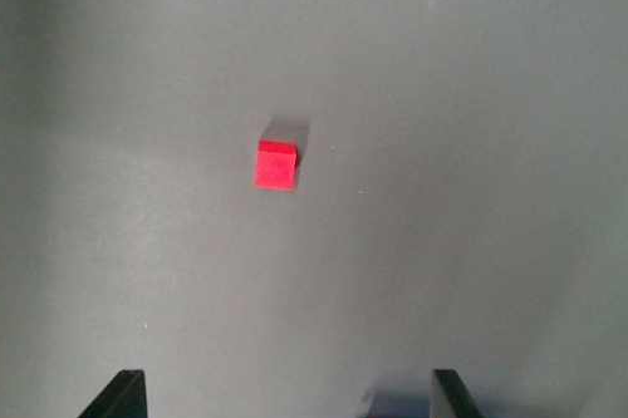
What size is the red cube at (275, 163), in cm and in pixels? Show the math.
Real size: about 4.6 cm
Edges: (273, 189), (278, 141)
Apparent size = sqrt((278 - 273)^2 + (189 - 141)^2) = 48 px
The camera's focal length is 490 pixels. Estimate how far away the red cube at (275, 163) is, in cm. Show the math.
Distance = focal length * real size / apparent size = 490 * 4.6 / 48 = 47.0 cm
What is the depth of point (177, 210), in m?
0.502
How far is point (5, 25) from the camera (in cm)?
42.0
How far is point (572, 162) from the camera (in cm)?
50.3
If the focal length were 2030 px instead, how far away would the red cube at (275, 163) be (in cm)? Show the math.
Distance = focal length * real size / apparent size = 2030 * 4.6 / 48 = 194.5 cm
